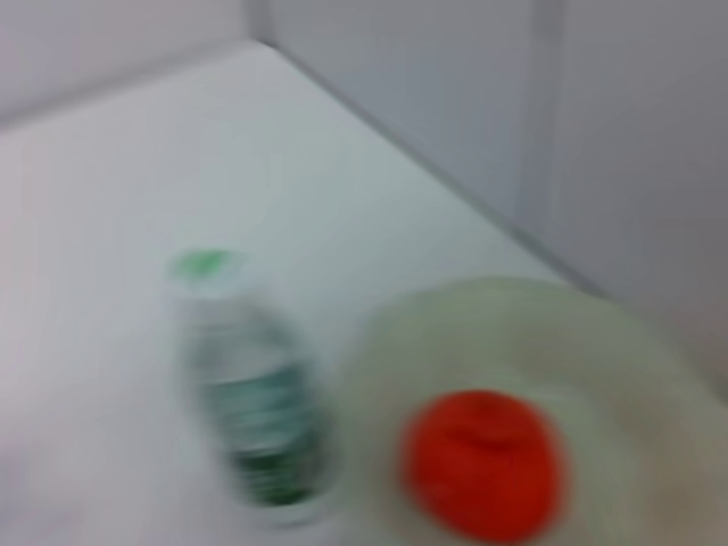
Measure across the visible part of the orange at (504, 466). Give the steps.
Real size ≈ 8.2 cm
Opposite edges: (403, 462), (562, 469)
Size in pixels = √((562 - 403)² + (469 - 462)²) = 159 px
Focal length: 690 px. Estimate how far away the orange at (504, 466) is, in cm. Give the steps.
Depth = focal length · real size / size in pixels = 690 · 8.2 / 159 = 35.6 cm
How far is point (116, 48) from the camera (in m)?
0.687
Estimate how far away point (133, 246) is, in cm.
53.8
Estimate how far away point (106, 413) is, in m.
0.438
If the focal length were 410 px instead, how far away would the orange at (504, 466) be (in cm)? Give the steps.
Depth = focal length · real size / size in pixels = 410 · 8.2 / 159 = 21.1 cm
